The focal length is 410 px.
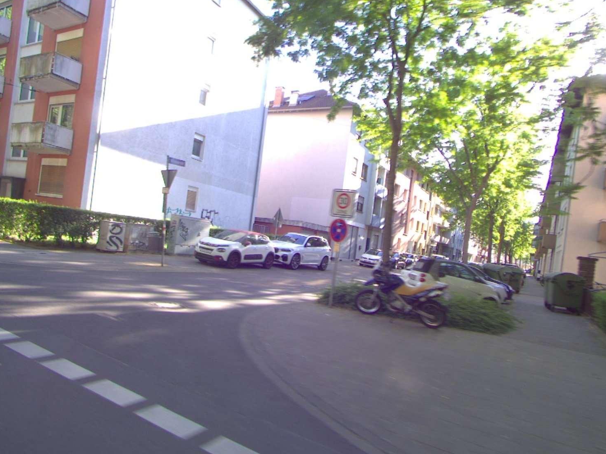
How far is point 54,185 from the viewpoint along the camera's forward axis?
17.6 metres

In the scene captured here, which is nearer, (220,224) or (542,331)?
(542,331)

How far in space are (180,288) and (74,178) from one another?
10134 mm

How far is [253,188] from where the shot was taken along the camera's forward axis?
87.9ft

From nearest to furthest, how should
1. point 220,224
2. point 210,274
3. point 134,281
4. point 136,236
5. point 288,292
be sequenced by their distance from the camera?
point 134,281, point 288,292, point 210,274, point 136,236, point 220,224

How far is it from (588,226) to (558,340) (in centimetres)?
1745

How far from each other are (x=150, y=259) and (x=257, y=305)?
7.00 meters

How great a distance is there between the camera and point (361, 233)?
122 ft

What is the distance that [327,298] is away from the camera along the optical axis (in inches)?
423

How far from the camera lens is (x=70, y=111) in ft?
58.7

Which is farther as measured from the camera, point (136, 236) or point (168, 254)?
point (168, 254)

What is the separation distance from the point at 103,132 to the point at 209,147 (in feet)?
21.6

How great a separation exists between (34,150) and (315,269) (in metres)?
14.1

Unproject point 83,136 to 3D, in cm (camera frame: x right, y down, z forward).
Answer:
(-919, -362, 1671)

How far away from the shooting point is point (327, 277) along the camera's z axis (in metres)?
19.1

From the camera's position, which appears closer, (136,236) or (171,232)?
(136,236)

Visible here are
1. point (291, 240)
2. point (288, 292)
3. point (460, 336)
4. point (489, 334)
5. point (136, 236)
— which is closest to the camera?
point (460, 336)

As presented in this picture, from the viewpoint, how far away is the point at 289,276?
1682cm

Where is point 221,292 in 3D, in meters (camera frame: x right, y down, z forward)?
(-2.10, 1.63, 10.36)

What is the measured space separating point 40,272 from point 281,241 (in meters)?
12.6

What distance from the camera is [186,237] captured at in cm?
1730

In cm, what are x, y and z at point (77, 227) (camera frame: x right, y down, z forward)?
(-764, 1, 1345)

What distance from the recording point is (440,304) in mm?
8511
